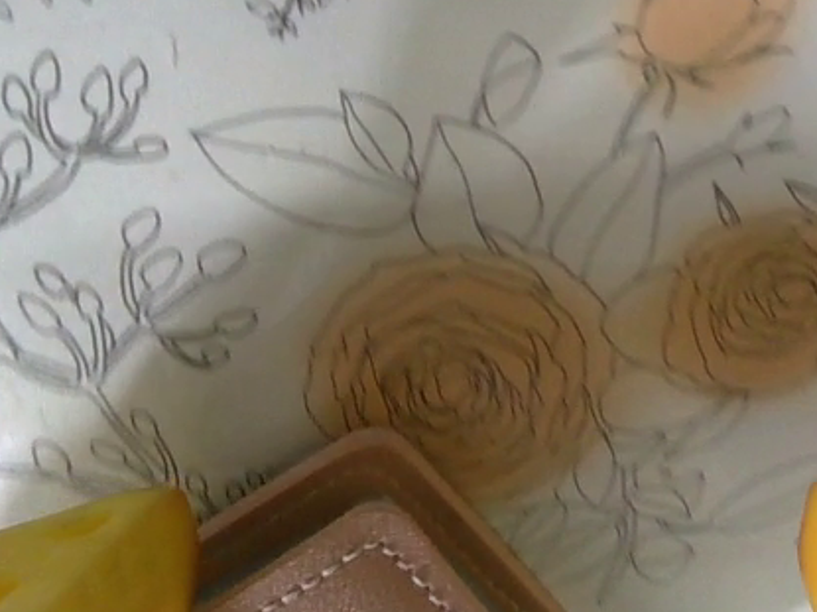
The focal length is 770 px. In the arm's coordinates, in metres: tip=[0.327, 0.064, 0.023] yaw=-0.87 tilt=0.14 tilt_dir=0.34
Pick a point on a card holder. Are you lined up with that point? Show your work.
Card holder: at (353, 583)
Where the gripper would land: (495, 463)
Offset right in the picture: about -0.019 m
Offset up in the picture: about -0.005 m
Picture right, in the arm's axes = (cos(yaw), sin(yaw)) = (cos(-0.87), sin(-0.87)) = (0.645, -0.764)
Picture up, in the arm's axes = (-sin(yaw), cos(yaw)) = (0.764, 0.645)
Move = offset right * picture right + offset up * picture up = -0.019 * (0.645, -0.764) + (-0.005) * (0.764, 0.645) = (-0.016, 0.011) m
New position = tip + move = (0.327, 0.064) + (-0.016, 0.011) = (0.311, 0.075) m
Length of the move = sqrt((-0.016)^2 + 0.011^2) = 0.019 m
Lined up (within 0.02 m)? 0.019 < 0.02, so yes
